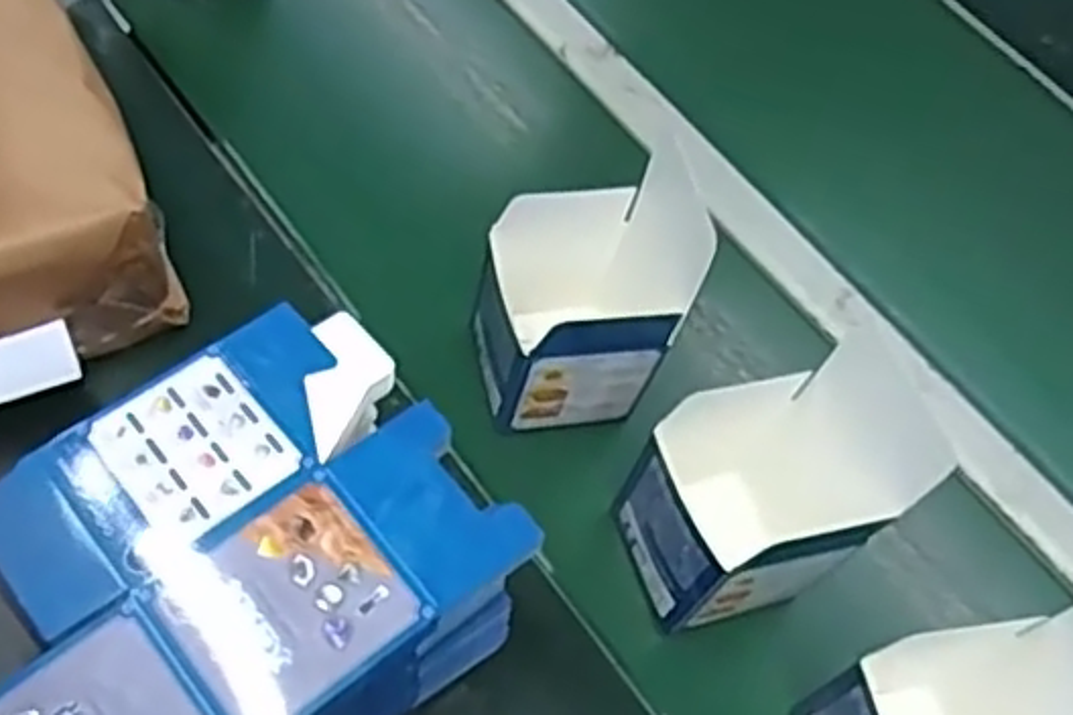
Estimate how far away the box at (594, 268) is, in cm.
62.4
